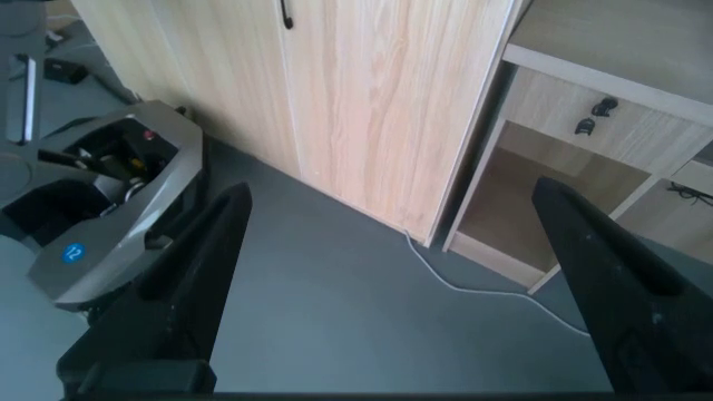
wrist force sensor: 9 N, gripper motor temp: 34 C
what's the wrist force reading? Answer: The wrist force sensor reads 9 N.
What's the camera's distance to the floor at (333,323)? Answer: Around 106.0 cm
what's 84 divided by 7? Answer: 84 divided by 7 is 12.
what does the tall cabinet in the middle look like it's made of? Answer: Light wood or wood-effect board
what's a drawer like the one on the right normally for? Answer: Storing small items
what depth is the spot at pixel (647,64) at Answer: Around 56.0 cm
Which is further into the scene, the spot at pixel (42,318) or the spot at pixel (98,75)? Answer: The spot at pixel (98,75)
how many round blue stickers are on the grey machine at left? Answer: There is one round blue sticker.
